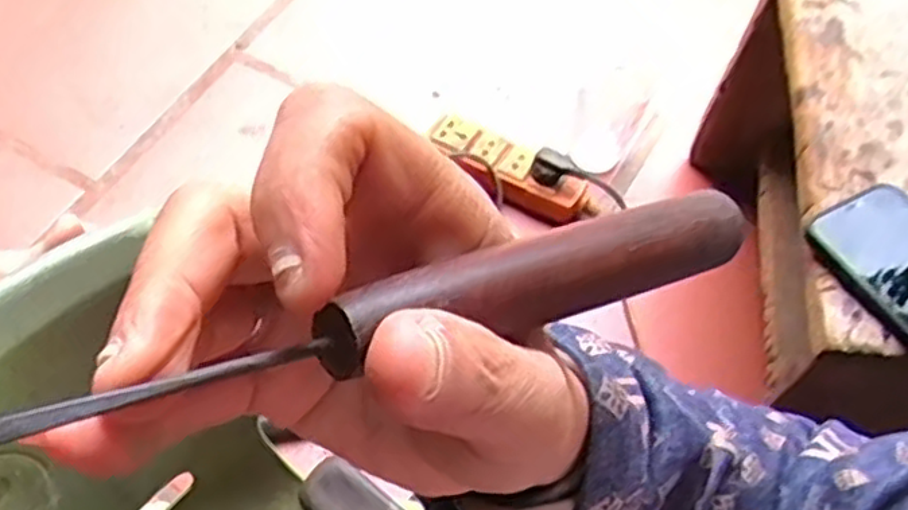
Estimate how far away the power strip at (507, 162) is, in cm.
93.3
